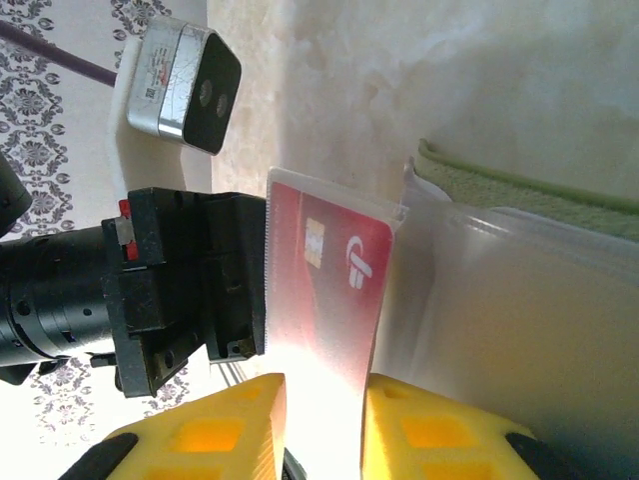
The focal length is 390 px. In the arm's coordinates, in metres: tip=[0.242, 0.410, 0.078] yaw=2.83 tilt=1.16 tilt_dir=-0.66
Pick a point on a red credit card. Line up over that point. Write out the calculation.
Red credit card: at (329, 250)
Spot straight below the gripper: (514, 346)
Error right in the image ≈ -0.017 m
Error up in the image ≈ 0.031 m
Image right, in the arm's axes = (cos(yaw), sin(yaw)) = (cos(2.83), sin(2.83)) = (-0.952, 0.307)
Image up, in the arm's axes = (-sin(yaw), cos(yaw)) = (-0.307, -0.952)
Move = error right × image right + error up × image up = -0.017 × (-0.952, 0.307) + 0.031 × (-0.307, -0.952) = (0.007, -0.035) m
Target = tip + move = (0.242, 0.410) + (0.007, -0.035) = (0.249, 0.375) m
Length of the move = √(0.007² + (-0.035)²) = 0.036 m
Lined up before moving (within 0.02 m)? 0.036 ≥ 0.02, so no
